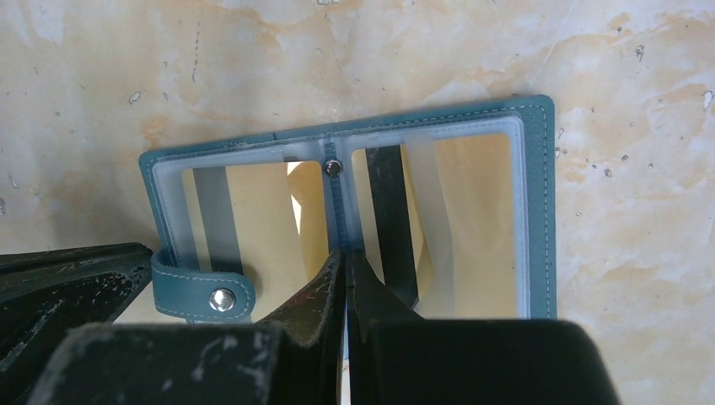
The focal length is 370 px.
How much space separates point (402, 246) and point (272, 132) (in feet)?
0.23

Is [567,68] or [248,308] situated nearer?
[567,68]

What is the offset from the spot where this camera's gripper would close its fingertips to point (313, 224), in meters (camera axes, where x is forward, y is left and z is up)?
(0.000, 0.014, 0.013)

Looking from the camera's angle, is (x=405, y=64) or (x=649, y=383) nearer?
(x=405, y=64)

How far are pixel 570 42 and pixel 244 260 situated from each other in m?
0.15

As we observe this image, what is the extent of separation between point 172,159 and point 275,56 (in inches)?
2.34

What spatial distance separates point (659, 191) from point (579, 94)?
5.0cm

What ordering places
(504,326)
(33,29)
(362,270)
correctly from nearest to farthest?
(504,326), (362,270), (33,29)

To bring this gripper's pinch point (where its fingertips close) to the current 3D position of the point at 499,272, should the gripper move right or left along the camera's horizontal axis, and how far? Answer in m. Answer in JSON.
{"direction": "right", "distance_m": 0.062}

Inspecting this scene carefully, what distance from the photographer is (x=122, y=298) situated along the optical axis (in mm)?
146

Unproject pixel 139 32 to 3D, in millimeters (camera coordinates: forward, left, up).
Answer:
(137, 83, 66)

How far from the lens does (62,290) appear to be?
125mm

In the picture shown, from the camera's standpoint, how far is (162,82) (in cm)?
14.1

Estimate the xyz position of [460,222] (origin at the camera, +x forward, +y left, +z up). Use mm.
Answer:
(144, -41, -7)

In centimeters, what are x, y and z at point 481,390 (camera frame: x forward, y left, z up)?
(3.0, -1.0, -1.5)

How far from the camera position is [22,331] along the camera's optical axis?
117mm

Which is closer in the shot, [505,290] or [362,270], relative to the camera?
[362,270]

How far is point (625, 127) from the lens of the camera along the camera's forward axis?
0.433 feet

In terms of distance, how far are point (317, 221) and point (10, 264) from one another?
4.05 inches

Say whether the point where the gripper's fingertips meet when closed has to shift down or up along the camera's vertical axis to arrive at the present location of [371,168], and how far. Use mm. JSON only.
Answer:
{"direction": "up", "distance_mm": 35}

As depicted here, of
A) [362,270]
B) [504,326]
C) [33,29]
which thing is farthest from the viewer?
[33,29]

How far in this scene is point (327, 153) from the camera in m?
0.14

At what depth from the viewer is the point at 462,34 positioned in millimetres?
129

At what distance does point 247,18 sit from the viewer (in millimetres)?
133

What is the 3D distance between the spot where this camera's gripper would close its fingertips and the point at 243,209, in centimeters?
4.7

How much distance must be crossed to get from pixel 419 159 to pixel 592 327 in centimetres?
10.5

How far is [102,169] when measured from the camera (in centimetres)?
15.3
